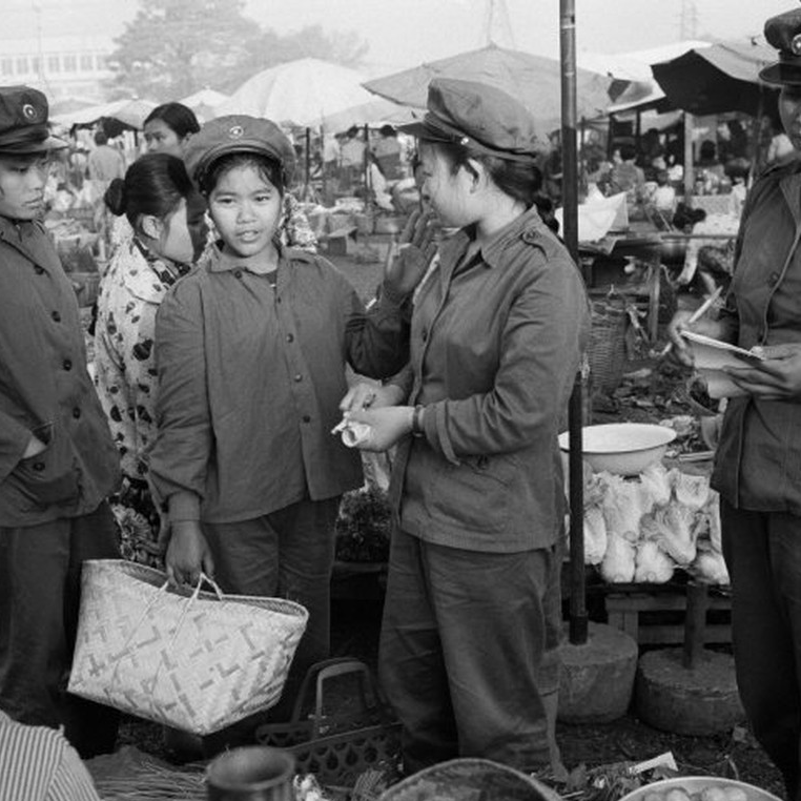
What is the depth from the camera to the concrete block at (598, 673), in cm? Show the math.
Edges: (596, 622), (596, 724)
Real size parallel to the image plane: about 33.6 cm
Apparent size = 724 - 622 = 102 px
Focal length: about 1130 px
Distance from the camera = focal length * real size / apparent size = 1130 * 33.6 / 102 = 372.2 cm
